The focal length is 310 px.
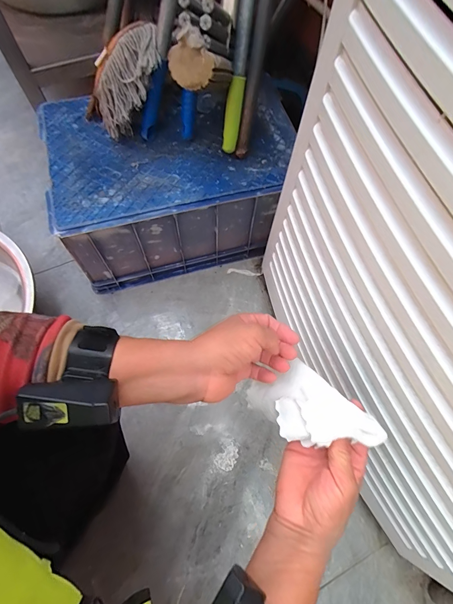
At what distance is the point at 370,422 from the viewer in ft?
0.999

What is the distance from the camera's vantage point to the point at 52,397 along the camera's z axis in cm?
23.0

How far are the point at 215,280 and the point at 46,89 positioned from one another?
0.670 m

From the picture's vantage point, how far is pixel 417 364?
28.9 cm

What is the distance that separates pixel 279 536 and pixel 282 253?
40.2 cm

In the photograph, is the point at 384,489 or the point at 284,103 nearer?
the point at 384,489

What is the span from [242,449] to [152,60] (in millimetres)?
720

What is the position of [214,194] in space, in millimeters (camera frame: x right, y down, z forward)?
(-22, -197, 575)

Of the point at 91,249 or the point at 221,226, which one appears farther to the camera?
the point at 221,226

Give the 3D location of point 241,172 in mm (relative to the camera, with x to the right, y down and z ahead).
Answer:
(28, -249, 603)

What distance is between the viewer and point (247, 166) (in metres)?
0.610

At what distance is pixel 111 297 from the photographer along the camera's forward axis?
74.1 cm

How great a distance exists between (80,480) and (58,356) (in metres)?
0.193

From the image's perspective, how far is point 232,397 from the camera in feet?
2.170

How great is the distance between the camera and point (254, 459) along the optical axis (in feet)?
2.030

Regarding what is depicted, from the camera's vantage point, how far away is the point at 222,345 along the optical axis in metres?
0.275

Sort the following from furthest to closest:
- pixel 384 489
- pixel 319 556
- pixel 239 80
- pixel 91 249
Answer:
pixel 91 249
pixel 239 80
pixel 384 489
pixel 319 556

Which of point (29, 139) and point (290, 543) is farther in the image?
point (29, 139)

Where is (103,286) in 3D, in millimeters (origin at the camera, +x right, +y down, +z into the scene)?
(-285, -35, 729)

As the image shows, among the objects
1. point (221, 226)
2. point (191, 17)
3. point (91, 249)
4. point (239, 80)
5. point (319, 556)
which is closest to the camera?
point (319, 556)

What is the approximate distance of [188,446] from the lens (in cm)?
62.1

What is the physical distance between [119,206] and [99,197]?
0.137 ft

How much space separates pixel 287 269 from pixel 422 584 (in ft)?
1.976
